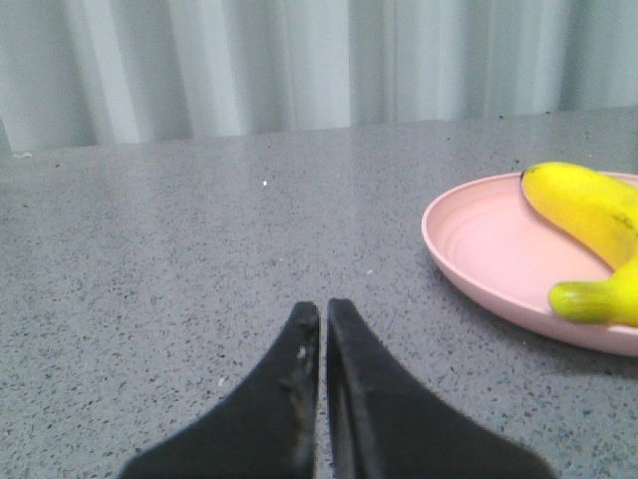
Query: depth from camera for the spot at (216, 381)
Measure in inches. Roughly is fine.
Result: I'd say 9 inches.
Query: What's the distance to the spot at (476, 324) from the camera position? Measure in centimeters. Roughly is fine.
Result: It's roughly 26 centimeters from the lens.
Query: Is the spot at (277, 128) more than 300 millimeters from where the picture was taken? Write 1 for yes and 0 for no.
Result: 1
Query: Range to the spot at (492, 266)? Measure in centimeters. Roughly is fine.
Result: 30 centimeters, roughly.
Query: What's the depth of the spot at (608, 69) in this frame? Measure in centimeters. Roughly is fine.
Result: 68 centimeters, roughly.
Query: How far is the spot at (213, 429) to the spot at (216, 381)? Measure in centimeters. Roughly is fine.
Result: About 18 centimeters.
